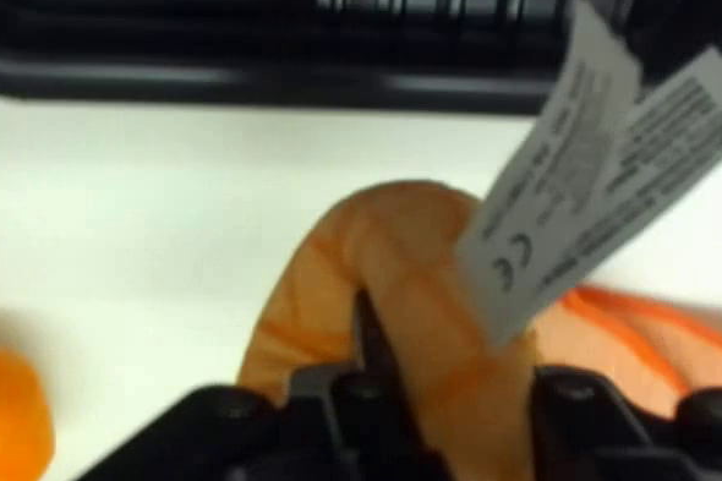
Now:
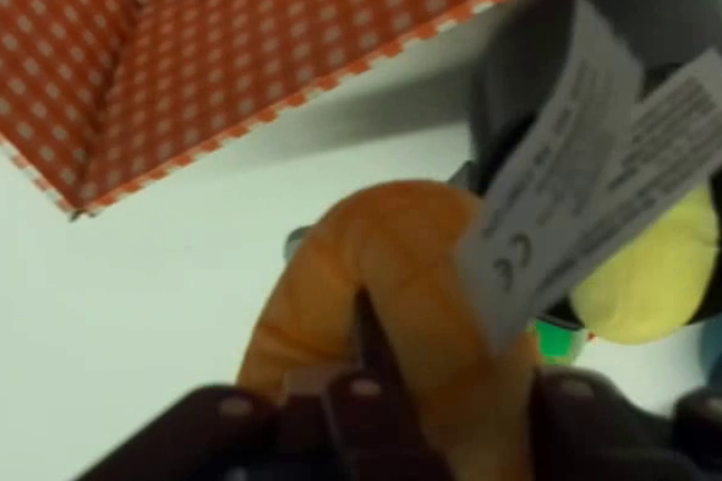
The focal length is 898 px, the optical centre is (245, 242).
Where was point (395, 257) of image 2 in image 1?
moved
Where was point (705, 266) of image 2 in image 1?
out of view
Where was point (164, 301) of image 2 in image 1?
out of view
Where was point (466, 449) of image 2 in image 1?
on the gripper
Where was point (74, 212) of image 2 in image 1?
out of view
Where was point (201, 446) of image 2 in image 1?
on the gripper
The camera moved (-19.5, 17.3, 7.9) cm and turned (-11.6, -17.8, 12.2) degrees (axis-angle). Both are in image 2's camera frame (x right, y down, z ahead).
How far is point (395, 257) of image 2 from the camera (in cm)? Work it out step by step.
Match in image 1: it moved, so can't triangulate
Depth: about 15.5 cm
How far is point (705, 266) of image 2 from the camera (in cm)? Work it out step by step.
Match in image 1: out of view, so can't triangulate
Depth: about 31.0 cm
